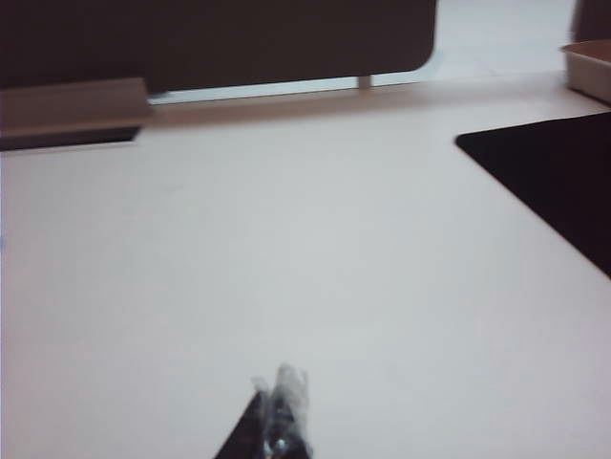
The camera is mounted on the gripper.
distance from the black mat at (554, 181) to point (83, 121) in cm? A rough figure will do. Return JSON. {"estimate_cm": 63}
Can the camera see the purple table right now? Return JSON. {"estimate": false}
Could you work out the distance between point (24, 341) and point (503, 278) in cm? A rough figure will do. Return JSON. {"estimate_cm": 33}
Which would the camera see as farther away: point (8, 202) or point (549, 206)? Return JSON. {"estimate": "point (8, 202)"}
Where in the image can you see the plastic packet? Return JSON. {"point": null}
